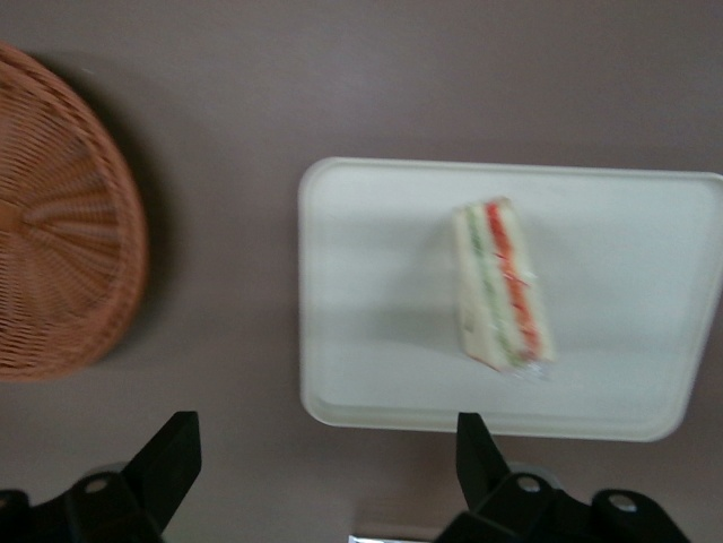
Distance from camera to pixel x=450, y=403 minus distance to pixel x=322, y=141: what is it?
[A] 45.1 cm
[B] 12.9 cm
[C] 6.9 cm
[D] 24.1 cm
C
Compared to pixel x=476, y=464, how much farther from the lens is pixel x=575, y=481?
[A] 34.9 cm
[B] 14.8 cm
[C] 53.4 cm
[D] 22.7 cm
A
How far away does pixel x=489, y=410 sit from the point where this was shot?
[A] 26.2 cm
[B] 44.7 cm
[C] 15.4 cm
B
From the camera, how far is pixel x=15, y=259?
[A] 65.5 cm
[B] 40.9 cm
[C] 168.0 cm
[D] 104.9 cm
B
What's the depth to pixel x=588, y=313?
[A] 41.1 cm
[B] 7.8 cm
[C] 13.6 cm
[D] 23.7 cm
A
